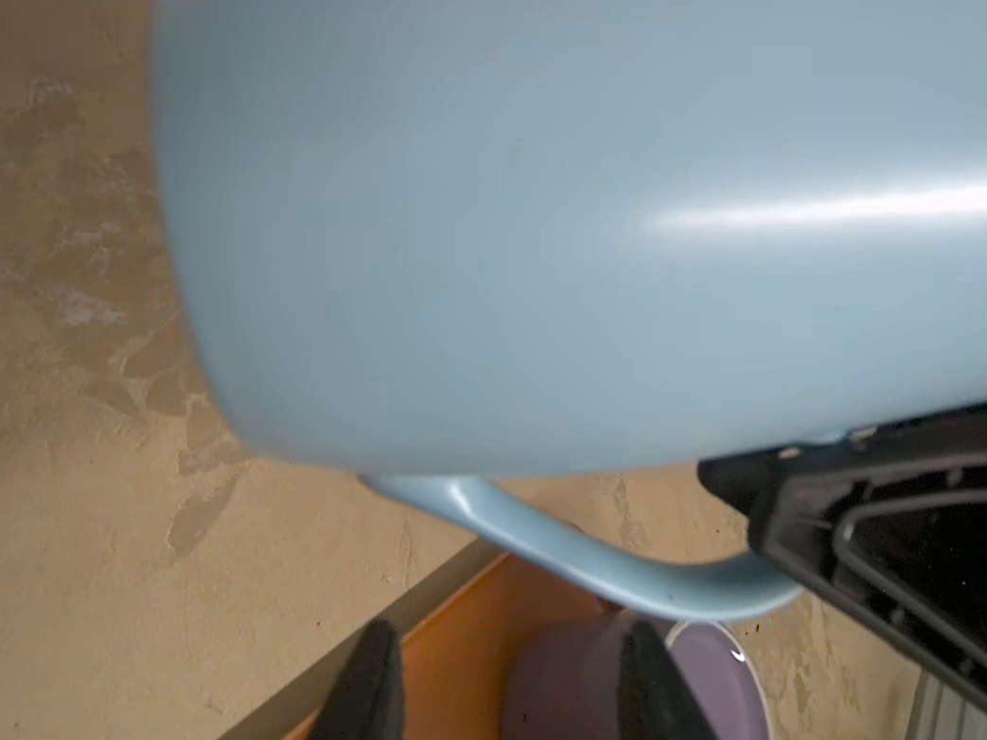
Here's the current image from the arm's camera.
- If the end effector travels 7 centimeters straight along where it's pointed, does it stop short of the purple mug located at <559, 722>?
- yep
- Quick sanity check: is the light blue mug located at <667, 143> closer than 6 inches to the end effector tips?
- yep
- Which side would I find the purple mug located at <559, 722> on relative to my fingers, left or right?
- right
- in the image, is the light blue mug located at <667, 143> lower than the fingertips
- nope
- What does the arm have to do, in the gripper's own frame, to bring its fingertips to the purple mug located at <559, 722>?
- 1.3 centimeters right, then 18.0 centimeters down, then 10.1 centimeters forward
